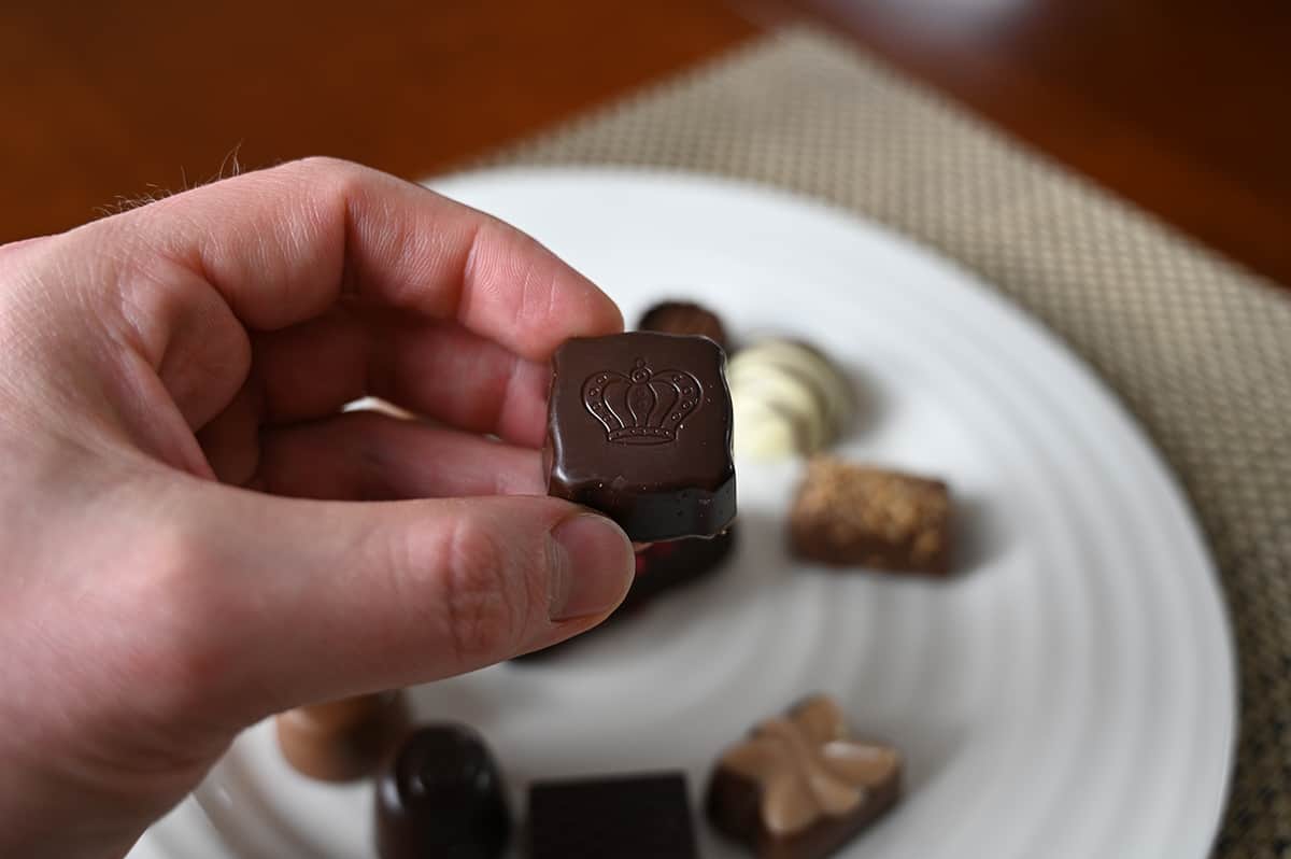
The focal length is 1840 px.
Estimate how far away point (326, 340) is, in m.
0.305
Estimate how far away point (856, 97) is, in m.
0.442
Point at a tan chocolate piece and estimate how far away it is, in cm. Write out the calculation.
Pixel: (870, 518)
Edges: (793, 505), (949, 532)
Size in the image = sqrt((949 - 793)^2 + (532 - 505)^2) = 158 px
Real size: about 2.9 cm
Distance = focal length * real size / size in the image = 1840 * 2.9 / 158 = 33.8 cm
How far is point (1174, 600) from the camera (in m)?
0.326
